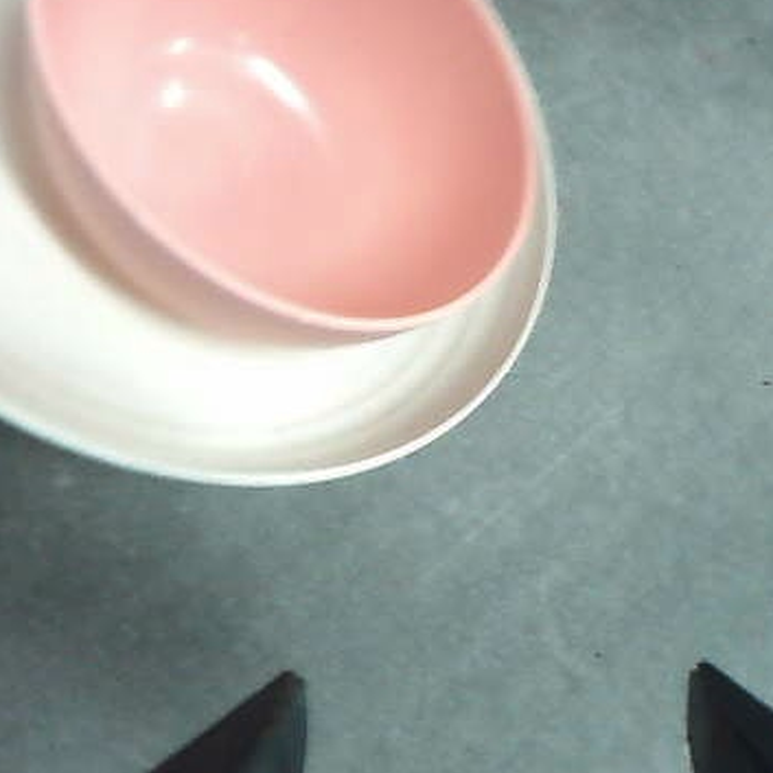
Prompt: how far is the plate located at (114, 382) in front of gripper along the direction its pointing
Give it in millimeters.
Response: 183 millimeters along the approach axis.

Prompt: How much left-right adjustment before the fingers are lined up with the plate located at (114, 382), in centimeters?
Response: Looks like 11.6 centimeters to the left.

